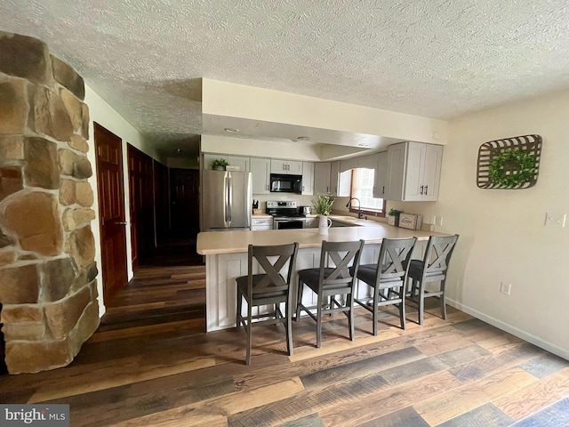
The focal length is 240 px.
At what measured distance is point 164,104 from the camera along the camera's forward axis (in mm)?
2768

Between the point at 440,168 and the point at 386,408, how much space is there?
2.89 m

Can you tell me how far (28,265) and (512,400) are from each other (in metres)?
3.53

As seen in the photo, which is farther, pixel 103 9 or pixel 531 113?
pixel 531 113

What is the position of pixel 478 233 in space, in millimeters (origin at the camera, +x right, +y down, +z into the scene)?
(2271, 234, 2764)

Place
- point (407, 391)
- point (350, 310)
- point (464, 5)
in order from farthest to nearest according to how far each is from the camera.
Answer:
point (350, 310)
point (407, 391)
point (464, 5)

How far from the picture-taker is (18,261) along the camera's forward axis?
5.37 ft

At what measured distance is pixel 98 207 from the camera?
8.14 feet

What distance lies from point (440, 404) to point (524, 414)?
20.1 inches

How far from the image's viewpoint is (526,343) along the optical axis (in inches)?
90.4

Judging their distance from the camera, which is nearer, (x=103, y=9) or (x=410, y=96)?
(x=103, y=9)

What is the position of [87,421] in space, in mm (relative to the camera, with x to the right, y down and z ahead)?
(-1188, 1252, 1426)

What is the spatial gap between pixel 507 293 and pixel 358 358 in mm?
1828

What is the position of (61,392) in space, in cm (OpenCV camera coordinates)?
(-152, 122, 161)

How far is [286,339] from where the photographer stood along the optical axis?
2.12 m

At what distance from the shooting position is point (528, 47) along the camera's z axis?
1524 millimetres

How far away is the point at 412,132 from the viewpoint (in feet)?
9.68

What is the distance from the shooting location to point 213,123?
7.95 ft

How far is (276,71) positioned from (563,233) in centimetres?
288

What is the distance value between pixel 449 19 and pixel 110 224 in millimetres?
3565

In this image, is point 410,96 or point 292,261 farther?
point 410,96

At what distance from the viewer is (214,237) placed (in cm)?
252

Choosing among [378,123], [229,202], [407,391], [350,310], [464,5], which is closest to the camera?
[464,5]
